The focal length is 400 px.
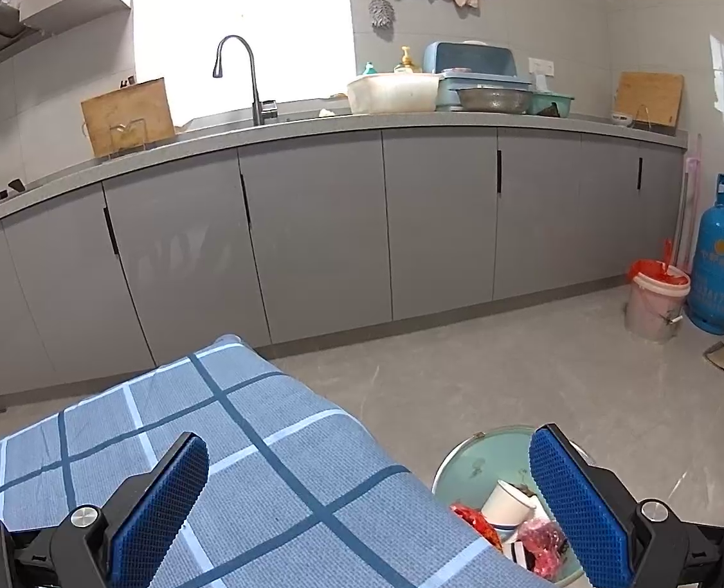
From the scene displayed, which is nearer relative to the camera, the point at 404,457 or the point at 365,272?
the point at 404,457

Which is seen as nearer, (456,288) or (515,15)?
(456,288)

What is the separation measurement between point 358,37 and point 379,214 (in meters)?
0.904

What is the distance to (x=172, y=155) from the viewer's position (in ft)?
3.245

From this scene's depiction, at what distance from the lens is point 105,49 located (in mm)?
1194

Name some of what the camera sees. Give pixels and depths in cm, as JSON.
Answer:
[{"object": "blue checked cloth", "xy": [267, 547], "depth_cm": 25.7}, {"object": "bin", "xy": [473, 457], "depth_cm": 46.6}]

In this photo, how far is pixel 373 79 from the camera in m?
1.071

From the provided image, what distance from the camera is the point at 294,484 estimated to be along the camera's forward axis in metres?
0.314

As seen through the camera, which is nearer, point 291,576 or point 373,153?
point 291,576

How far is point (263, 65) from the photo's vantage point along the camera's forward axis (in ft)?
4.769

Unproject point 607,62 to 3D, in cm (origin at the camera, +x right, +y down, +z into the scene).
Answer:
(145.1, -141.6, 174.0)

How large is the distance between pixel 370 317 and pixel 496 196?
61.3 cm

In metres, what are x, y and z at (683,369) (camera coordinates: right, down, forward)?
(1.158, 0.250, 1.067)

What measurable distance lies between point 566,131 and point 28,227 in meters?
1.892

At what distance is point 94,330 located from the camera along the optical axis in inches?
44.09

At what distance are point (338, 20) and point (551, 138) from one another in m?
1.016

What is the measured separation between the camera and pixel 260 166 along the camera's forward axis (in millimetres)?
1080

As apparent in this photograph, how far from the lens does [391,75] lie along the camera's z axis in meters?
1.069
